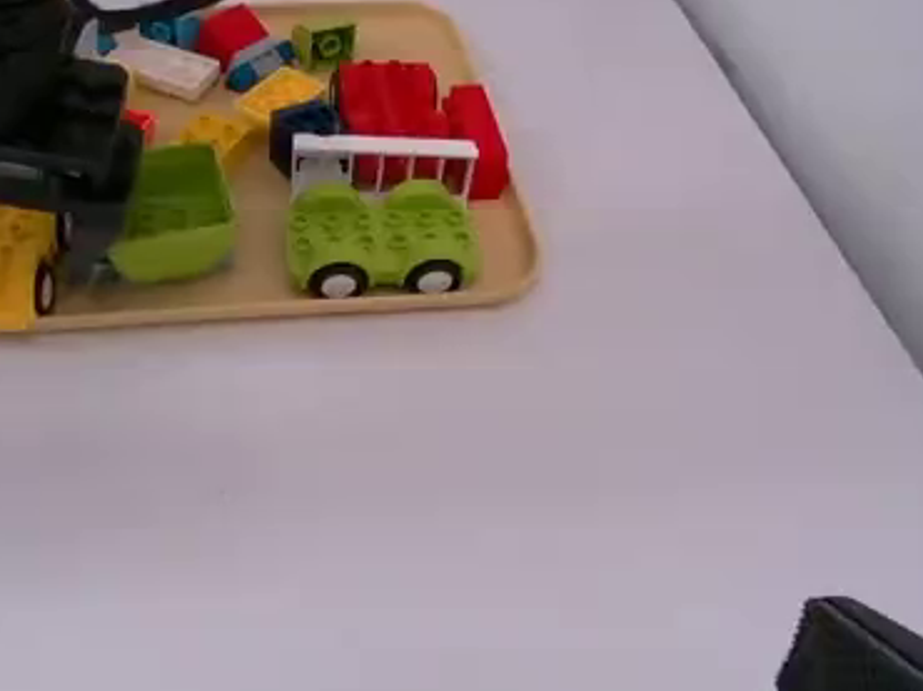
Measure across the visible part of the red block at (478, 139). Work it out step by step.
True size ≈ 6.9 cm
Endpoints: (461, 84), (497, 196)
Apparent size = sqrt((497 - 461)^2 + (196 - 84)^2) = 118 px
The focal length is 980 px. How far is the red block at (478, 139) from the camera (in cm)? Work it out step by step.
Depth = focal length * true size / apparent size = 980 * 6.9 / 118 = 57.3 cm
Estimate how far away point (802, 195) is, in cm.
57.0
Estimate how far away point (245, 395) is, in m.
0.454
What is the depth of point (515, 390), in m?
0.464
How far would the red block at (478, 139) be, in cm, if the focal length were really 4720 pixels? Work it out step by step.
Depth = focal length * true size / apparent size = 4720 * 6.9 / 118 = 276.0 cm
